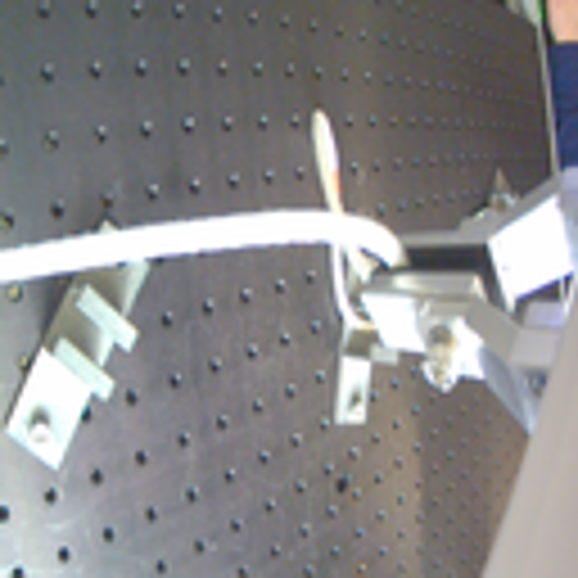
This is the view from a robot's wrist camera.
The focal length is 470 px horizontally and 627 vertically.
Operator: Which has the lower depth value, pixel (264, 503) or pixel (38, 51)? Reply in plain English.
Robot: In the comparison between pixel (264, 503) and pixel (38, 51), the closer to the camera is pixel (38, 51).
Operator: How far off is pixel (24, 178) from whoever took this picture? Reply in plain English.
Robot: Along the camera's viewing axis, pixel (24, 178) is 7.6 inches out.
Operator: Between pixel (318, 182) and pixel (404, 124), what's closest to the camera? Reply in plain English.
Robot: Of pixel (404, 124) and pixel (318, 182), the one nearer the lens is pixel (318, 182).
